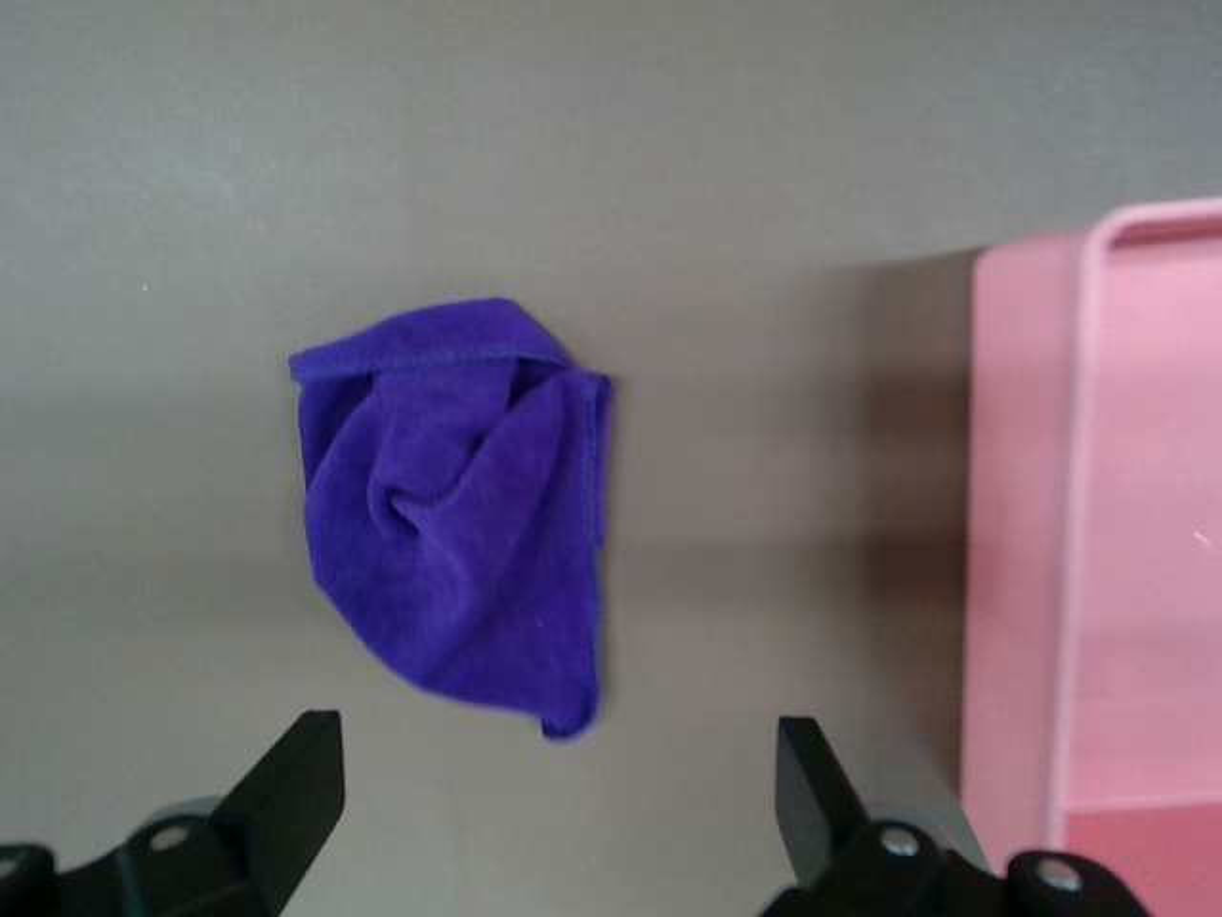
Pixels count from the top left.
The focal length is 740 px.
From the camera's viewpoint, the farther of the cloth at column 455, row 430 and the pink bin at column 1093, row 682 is the pink bin.
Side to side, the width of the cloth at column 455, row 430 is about 13.5 cm.
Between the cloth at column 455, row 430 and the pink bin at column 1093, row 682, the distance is 34.5 cm.
